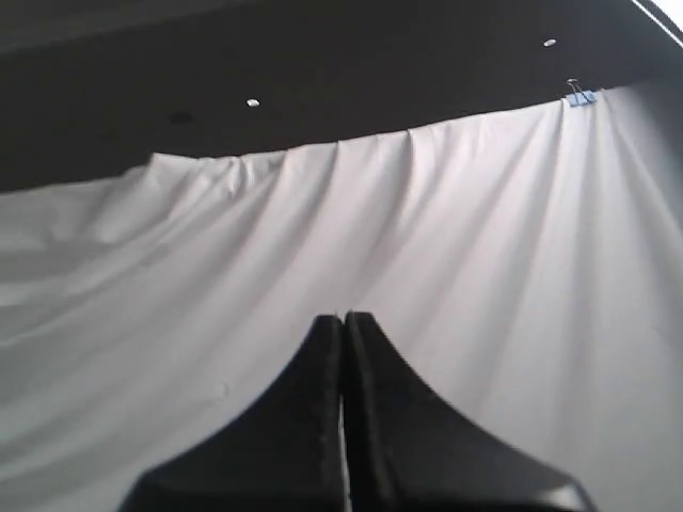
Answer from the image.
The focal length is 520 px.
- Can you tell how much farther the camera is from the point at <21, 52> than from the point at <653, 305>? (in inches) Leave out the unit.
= 100.8
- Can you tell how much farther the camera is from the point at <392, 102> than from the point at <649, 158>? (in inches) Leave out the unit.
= 120.0
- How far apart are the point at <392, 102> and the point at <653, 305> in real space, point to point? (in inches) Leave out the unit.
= 132.9
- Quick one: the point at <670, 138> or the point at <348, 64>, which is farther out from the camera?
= point at <348, 64>
